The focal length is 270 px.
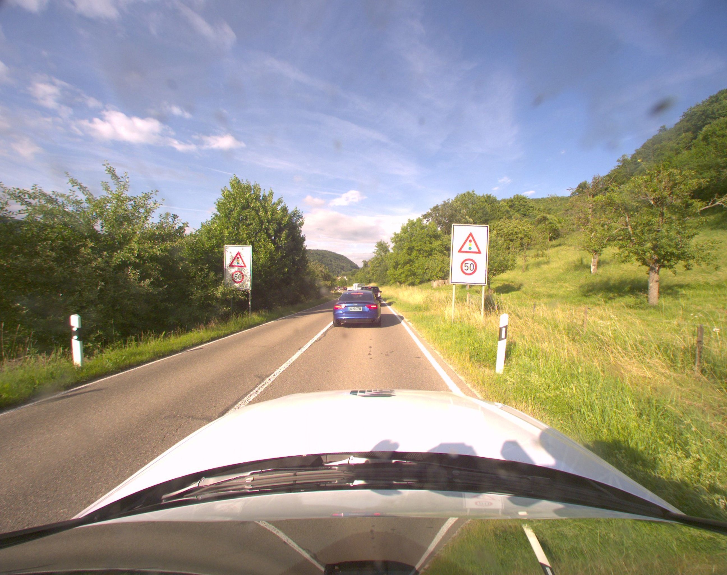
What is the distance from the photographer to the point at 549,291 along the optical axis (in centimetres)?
1773

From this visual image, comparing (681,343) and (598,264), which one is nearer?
(681,343)

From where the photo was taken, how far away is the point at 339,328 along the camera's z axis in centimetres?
986

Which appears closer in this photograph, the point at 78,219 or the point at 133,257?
the point at 133,257

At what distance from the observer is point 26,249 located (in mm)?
7513

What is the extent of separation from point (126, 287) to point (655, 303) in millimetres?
18794

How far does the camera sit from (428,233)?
47066 mm

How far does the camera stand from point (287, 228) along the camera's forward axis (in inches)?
767

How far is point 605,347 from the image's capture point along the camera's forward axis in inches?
223

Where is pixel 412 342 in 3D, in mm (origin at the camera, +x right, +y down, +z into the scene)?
(1170, 1503, 7292)

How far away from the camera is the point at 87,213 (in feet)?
31.3

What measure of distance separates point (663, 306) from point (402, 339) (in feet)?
34.3

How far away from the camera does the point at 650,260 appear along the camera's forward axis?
426 inches

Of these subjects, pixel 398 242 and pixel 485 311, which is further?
pixel 398 242

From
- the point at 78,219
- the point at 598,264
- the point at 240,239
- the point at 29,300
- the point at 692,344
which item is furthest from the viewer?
the point at 598,264

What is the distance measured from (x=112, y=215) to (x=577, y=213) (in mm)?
27806

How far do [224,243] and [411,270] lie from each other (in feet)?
108

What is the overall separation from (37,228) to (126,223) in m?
2.02

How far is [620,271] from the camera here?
18.5 m

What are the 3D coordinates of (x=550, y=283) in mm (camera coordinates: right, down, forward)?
(14492, -211, 21618)

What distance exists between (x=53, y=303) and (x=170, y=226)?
15.4 feet

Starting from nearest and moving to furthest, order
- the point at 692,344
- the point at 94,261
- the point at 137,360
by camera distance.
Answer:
the point at 692,344, the point at 137,360, the point at 94,261

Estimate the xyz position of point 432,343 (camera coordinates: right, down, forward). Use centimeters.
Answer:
(166, 148, 710)
